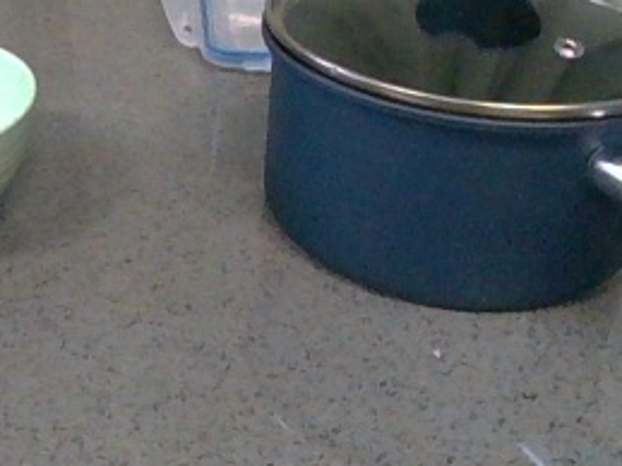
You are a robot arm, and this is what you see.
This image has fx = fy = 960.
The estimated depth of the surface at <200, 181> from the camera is 0.435 m.
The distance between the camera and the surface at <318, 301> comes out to 0.367 m.
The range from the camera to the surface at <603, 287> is 0.393 m.
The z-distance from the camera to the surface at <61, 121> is 0.475 m.
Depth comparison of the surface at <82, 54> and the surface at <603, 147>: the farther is the surface at <82, 54>.
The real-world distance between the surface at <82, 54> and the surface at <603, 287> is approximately 0.319 m.
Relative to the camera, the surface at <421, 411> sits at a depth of 0.322 m.
